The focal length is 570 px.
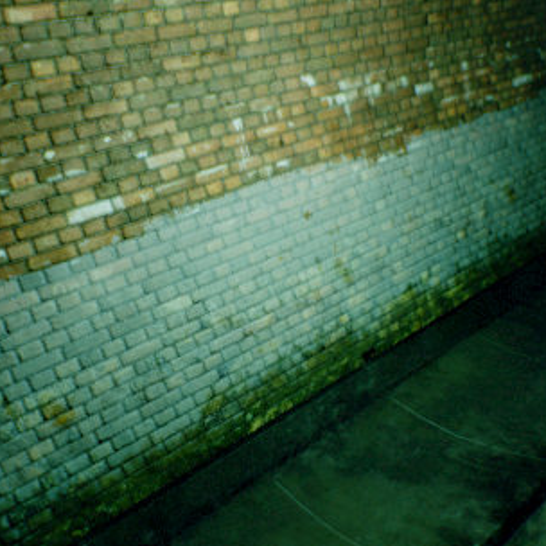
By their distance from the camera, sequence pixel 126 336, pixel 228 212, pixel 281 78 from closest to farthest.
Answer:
1. pixel 126 336
2. pixel 228 212
3. pixel 281 78

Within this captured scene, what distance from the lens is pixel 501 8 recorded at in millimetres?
6175

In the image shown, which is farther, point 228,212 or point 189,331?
point 228,212

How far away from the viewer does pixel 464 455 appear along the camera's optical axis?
3.94 metres

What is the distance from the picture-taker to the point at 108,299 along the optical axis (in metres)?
3.49

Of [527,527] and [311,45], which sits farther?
[311,45]

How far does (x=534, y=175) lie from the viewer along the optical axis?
652cm

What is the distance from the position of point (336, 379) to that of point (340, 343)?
29 centimetres

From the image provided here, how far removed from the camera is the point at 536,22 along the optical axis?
6623 mm

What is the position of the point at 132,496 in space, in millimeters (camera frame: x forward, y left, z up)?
(3459, 892, -1413)

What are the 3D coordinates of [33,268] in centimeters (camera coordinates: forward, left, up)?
(323, 139, 2)

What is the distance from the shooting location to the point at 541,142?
6649 millimetres

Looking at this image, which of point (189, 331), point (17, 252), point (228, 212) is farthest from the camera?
point (228, 212)

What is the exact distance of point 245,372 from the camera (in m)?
4.06

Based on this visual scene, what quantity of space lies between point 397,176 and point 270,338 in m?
1.97

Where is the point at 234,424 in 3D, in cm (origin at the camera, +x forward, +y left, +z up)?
(396, 28, -108)

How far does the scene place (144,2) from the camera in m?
3.59

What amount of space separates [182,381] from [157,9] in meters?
2.36

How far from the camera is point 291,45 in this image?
175 inches

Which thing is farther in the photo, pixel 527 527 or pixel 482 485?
pixel 482 485

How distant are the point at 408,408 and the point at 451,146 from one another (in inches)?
103

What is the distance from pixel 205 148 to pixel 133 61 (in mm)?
714

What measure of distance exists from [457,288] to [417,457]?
206cm
